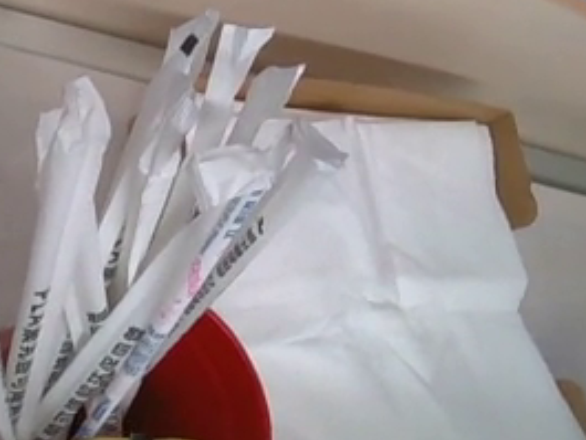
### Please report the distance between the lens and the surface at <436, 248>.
Approx. 45.9cm.

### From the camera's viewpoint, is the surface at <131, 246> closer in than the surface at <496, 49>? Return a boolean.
True

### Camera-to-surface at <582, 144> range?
Approx. 62.9cm.

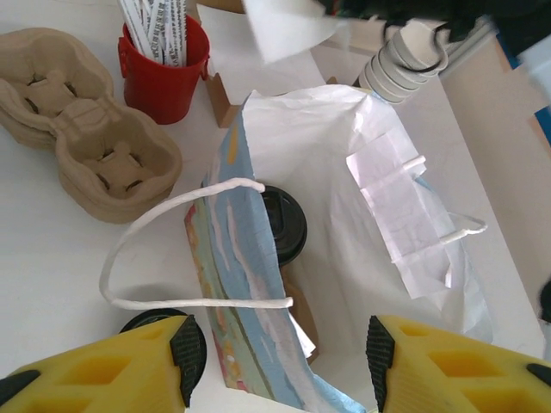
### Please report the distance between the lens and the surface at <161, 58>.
Approx. 42.8cm.

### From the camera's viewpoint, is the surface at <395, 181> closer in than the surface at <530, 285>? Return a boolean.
True

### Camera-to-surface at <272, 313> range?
Approx. 20.1cm.

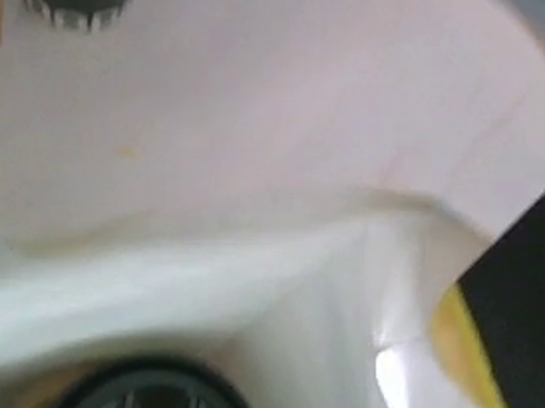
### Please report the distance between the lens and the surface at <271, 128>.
Approx. 51.1cm.

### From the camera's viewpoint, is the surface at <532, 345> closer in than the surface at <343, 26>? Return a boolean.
True

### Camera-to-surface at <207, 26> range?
Approx. 52.3cm.

